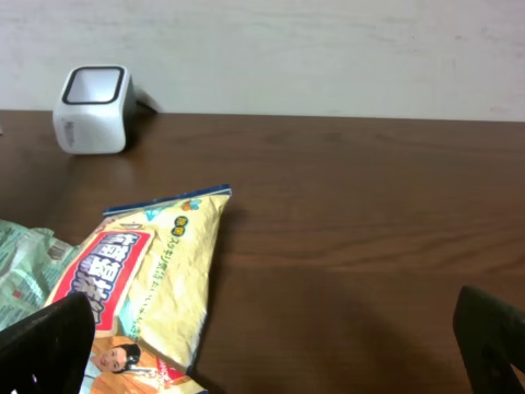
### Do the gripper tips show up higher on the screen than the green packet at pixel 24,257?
No.

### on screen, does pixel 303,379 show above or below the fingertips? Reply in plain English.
Pixel 303,379 appears below the fingertips in the image.

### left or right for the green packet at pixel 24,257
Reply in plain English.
Horizontally, the green packet at pixel 24,257 is offset from the gripper to the left.

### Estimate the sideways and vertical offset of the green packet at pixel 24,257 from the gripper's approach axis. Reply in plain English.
To center the green packet at pixel 24,257 on the tool axis, the gripper moves 19 cm left and 8 cm down.

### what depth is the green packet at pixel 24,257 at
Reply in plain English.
Relative to the camera, the green packet at pixel 24,257 sits at a depth of 27 cm.

